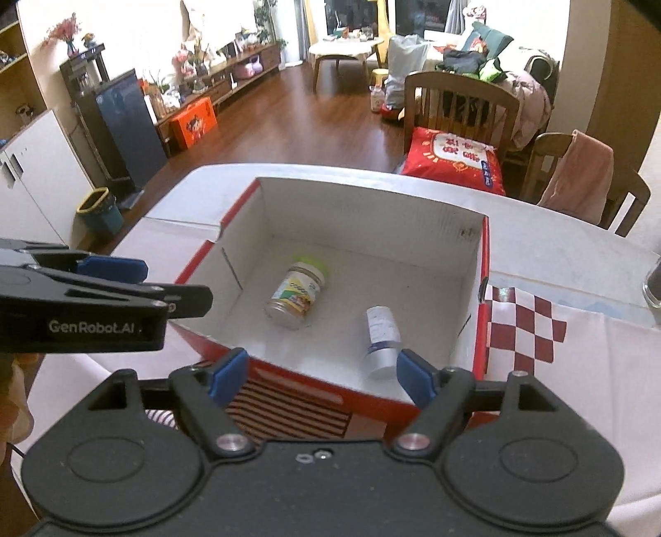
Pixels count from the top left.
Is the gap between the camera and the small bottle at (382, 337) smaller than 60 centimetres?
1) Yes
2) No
1) Yes

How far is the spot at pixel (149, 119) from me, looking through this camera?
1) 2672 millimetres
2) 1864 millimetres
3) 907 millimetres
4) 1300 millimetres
2) 1864 millimetres

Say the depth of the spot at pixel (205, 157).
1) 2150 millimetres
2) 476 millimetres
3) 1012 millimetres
1) 2150 millimetres

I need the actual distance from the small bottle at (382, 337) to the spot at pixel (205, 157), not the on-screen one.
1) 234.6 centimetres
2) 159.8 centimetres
1) 234.6 centimetres

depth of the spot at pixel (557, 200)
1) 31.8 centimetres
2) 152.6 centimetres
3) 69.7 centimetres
3) 69.7 centimetres

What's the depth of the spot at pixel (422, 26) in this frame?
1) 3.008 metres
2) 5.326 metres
1) 3.008 metres

